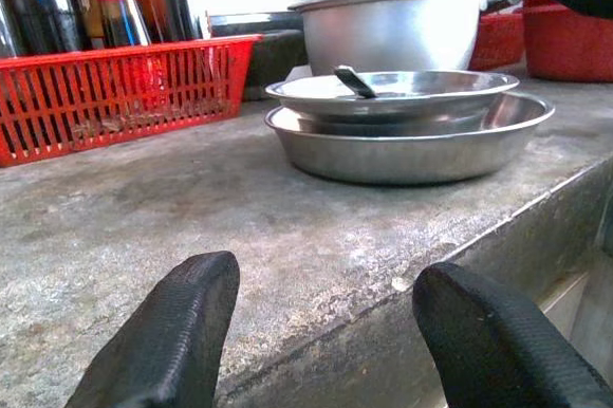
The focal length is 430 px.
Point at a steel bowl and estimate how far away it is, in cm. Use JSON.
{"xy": [446, 154], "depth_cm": 22.6}
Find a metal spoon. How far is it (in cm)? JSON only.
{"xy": [345, 74], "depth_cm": 22.9}
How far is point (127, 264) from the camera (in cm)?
18.9
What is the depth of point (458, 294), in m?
0.084
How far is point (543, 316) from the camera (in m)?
0.072
